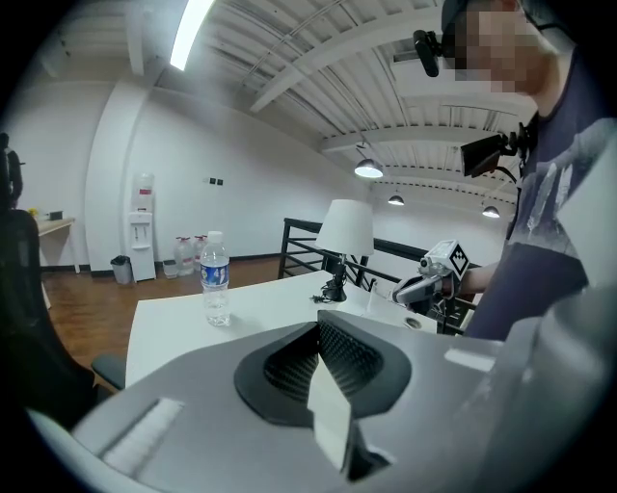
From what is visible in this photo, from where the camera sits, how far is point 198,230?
1.809 meters

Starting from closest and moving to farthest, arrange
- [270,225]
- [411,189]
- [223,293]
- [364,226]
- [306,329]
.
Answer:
[306,329], [223,293], [364,226], [270,225], [411,189]

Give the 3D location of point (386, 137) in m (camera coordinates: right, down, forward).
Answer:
(1.167, -1.689, 1.869)

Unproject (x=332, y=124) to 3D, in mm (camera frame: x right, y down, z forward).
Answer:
(354, -2155, 2203)

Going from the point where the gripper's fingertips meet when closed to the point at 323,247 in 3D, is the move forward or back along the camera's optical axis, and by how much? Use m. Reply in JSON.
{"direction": "forward", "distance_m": 0.359}

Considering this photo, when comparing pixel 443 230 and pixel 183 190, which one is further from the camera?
pixel 443 230

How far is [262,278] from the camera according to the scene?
203.1cm

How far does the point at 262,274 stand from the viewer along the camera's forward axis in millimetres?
2148

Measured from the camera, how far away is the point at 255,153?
2082 millimetres

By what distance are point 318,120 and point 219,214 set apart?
234.3 cm

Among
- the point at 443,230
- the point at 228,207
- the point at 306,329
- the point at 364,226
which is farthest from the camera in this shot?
the point at 443,230

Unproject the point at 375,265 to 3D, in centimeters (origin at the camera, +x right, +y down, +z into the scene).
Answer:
(157.8, 55.9, 346.7)

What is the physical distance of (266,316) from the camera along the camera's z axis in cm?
37.6

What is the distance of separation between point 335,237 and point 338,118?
8.661ft

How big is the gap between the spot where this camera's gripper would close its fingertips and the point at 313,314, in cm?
36.2

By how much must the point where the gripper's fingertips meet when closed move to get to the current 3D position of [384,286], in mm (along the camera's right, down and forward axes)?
(203, 75, 285)

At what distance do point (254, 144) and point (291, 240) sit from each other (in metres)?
1.799

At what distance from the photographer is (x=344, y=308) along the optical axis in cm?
48.3

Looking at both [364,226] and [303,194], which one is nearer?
[364,226]

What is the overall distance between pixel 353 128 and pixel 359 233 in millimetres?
2776

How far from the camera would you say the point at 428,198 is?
11.097 feet

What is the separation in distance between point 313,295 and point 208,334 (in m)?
0.368

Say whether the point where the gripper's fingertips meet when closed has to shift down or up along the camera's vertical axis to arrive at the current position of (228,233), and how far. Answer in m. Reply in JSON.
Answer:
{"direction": "up", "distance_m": 0.206}

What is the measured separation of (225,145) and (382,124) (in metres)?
2.487

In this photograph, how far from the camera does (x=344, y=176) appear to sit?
3.605m

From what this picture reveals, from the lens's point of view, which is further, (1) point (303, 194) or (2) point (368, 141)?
(1) point (303, 194)

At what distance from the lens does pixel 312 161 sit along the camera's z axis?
2841 mm
